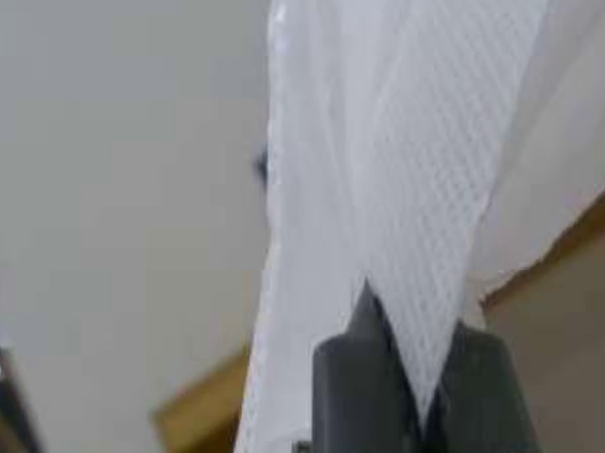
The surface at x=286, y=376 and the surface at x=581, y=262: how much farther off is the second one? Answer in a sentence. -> The surface at x=581, y=262 is farther from the camera than the surface at x=286, y=376 by 1.62 m.
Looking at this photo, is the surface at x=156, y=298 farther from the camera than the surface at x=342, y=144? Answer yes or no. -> Yes
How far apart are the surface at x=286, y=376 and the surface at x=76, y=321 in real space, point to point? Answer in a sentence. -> The 3D distance between the surface at x=286, y=376 and the surface at x=76, y=321 comes to 2.37 m.
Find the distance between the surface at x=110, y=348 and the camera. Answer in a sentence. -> The surface at x=110, y=348 has a depth from the camera of 2.31 m.
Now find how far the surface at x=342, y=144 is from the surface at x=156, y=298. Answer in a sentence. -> The surface at x=156, y=298 and the surface at x=342, y=144 sit about 2.15 m from each other.
